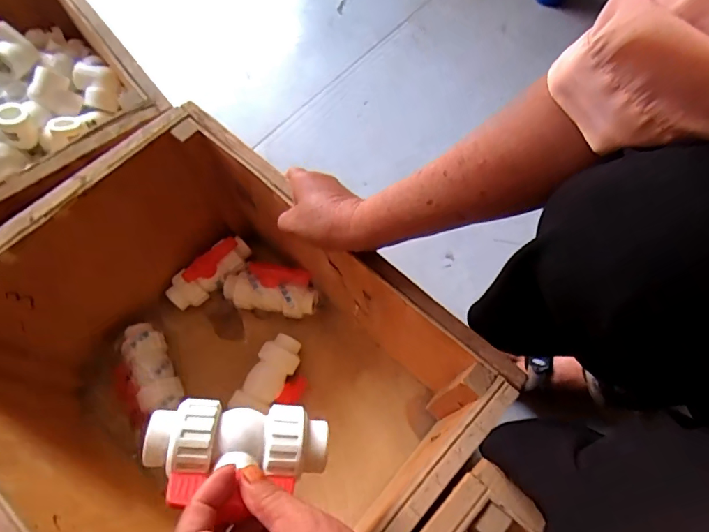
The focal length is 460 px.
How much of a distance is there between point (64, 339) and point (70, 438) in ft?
0.372

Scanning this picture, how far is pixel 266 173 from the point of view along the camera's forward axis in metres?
0.451

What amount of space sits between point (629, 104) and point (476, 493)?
27.3cm

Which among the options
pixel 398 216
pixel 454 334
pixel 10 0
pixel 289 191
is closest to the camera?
pixel 398 216

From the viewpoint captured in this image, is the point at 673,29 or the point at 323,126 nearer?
the point at 673,29

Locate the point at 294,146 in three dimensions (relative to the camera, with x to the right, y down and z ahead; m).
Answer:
(-0.102, -0.209, 0.803)

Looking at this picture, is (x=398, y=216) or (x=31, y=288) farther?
(x=31, y=288)

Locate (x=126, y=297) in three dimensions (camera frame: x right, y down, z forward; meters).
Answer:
(-0.302, 0.042, 0.627)

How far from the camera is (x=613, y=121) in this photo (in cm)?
23.4

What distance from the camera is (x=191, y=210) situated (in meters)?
0.617

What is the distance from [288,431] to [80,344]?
423 millimetres

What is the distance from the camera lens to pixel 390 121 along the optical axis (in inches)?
33.29

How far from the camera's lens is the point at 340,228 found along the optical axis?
378 millimetres

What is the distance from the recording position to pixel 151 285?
65.5 centimetres

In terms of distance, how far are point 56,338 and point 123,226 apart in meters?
0.155

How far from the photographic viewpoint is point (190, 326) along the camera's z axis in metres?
0.654

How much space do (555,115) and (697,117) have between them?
0.229 feet

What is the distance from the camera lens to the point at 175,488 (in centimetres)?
27.9

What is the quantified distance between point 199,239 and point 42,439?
0.981 ft

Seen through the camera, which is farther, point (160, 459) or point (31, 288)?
point (31, 288)

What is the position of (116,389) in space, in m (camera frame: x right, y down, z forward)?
(-0.317, 0.165, 0.631)

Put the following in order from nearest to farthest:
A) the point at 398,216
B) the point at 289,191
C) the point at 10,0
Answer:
1. the point at 398,216
2. the point at 289,191
3. the point at 10,0

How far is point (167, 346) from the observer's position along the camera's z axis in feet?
2.066
